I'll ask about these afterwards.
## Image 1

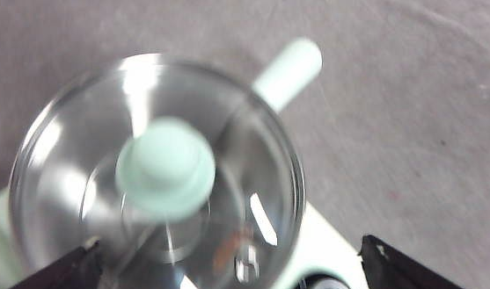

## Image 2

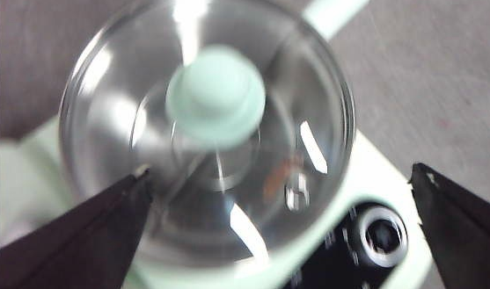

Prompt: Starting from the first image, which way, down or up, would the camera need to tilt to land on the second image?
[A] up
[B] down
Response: B

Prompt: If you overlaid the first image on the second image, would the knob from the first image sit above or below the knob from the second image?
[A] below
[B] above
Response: A

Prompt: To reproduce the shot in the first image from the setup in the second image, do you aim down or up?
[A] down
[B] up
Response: B

